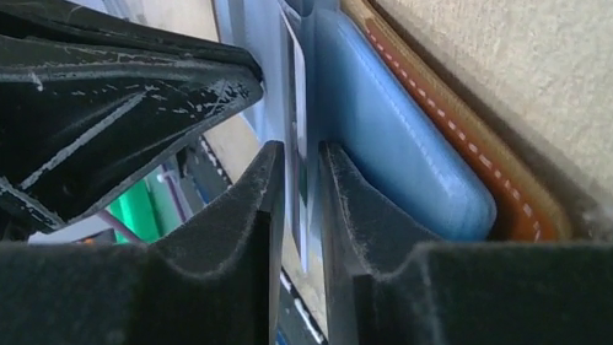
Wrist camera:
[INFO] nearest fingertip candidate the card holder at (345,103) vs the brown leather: card holder
